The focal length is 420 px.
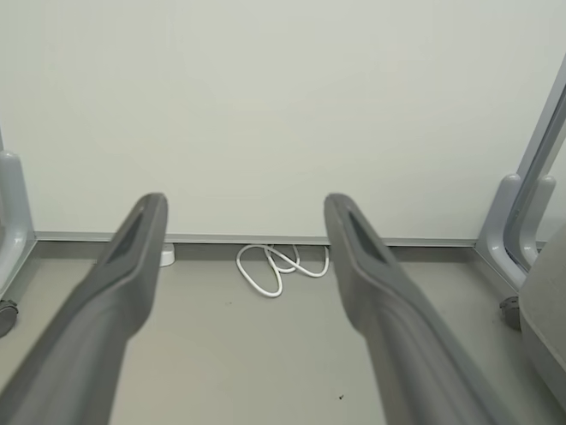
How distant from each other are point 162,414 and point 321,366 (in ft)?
0.846

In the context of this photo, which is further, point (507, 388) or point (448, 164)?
point (448, 164)

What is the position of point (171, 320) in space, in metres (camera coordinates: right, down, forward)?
(-0.196, 0.190, 0.739)

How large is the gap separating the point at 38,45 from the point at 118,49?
0.121 meters

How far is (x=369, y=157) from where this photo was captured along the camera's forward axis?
2.567ft

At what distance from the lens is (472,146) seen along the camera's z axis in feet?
2.634

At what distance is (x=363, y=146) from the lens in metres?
0.770

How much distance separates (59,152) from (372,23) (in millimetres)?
565

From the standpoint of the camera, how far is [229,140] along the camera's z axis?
0.724 meters

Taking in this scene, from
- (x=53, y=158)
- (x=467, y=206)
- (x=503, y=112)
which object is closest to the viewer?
(x=53, y=158)

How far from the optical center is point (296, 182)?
2.591ft

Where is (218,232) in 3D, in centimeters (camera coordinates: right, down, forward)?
(-12.8, 3.9, 83.0)

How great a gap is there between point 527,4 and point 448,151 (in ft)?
0.902

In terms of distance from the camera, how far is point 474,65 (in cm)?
71.3

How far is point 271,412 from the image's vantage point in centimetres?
62.6

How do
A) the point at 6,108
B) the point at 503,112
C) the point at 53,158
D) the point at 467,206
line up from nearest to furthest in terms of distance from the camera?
the point at 6,108 → the point at 53,158 → the point at 503,112 → the point at 467,206

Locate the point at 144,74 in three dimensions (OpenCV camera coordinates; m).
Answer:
(-0.221, -0.221, 0.639)

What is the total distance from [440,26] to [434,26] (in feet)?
0.034

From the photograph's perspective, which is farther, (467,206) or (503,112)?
(467,206)

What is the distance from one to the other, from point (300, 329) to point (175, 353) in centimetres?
22.0

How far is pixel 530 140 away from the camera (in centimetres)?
81.4

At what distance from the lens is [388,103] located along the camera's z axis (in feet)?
2.391

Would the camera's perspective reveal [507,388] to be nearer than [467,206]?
Yes
